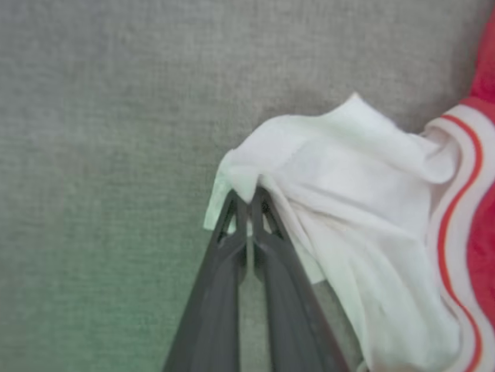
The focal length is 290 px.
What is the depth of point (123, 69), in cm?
10.3
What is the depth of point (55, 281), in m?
0.103
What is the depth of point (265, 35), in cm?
11.1
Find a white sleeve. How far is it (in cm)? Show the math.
Position in the image: (345, 183)
Endpoints: (319, 282), (443, 134)
Size in the image = √((443 - 319)² + (282 - 134)²) = 193 px
Physical size ≈ 7.7 cm
Distance = focal length · physical size / size in the image = 290 · 7.7 / 193 = 11.6 cm
